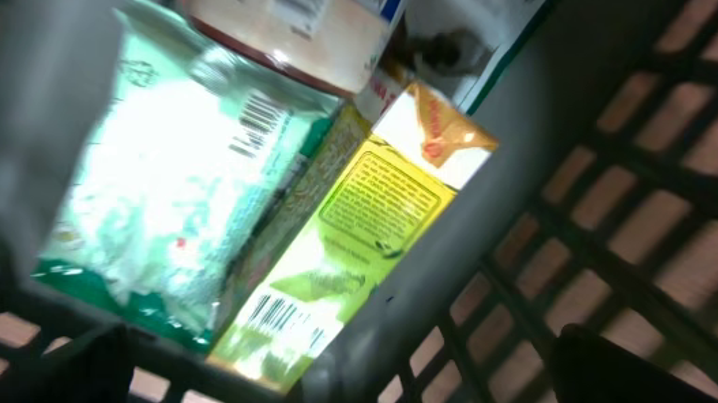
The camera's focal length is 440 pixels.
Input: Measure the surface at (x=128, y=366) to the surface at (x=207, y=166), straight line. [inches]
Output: 3.7 inches.
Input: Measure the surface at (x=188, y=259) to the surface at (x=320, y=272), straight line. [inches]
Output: 2.5 inches.
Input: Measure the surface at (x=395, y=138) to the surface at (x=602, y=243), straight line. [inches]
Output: 3.4 inches.
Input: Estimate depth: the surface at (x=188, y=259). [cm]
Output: 18.7 centimeters.
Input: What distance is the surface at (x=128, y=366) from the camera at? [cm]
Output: 9.4 centimeters.
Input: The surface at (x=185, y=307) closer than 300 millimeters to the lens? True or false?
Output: True.
